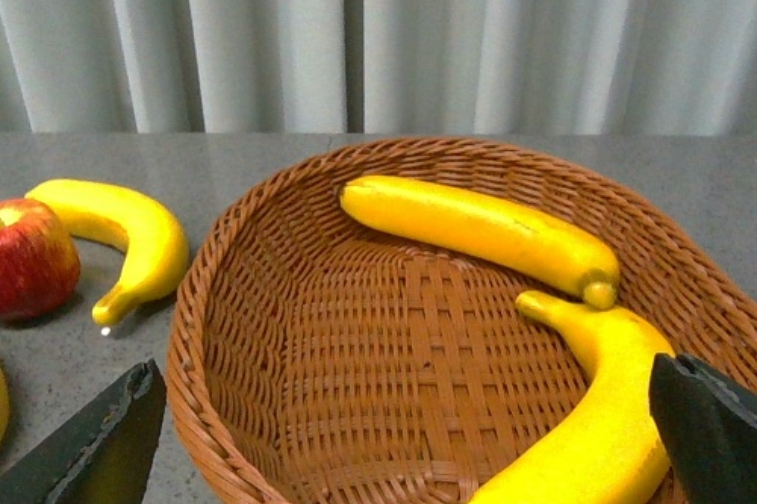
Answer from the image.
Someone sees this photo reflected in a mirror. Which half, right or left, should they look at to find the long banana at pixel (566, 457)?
left

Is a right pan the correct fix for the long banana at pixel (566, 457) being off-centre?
yes

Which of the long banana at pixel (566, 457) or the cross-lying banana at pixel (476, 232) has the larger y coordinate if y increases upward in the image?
the cross-lying banana

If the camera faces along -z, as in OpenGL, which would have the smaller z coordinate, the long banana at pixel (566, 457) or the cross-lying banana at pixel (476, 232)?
the cross-lying banana

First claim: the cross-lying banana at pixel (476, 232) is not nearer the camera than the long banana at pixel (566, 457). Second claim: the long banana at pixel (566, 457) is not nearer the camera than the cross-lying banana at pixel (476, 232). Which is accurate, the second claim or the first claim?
the first claim

